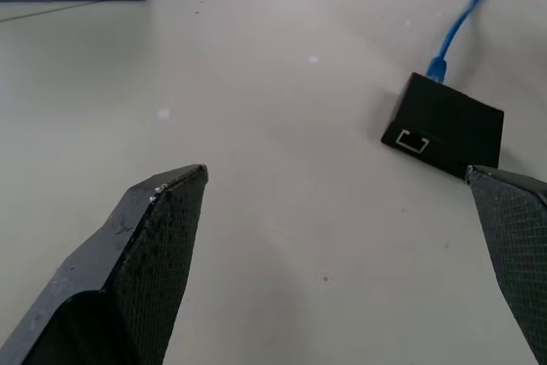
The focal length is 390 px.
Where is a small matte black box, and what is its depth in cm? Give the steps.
Pixel: (443, 127)
Opposite edges: (396, 106), (499, 153)
Size in the image = √((499 − 396)² + (153 − 106)²) = 113 px
Actual size ≈ 5.7 cm
Distance = focal length × actual size ÷ size in the image = 390 × 5.7 ÷ 113 = 19.7 cm
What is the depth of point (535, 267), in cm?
7.1
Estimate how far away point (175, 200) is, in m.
0.08
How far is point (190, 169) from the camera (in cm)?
9.0
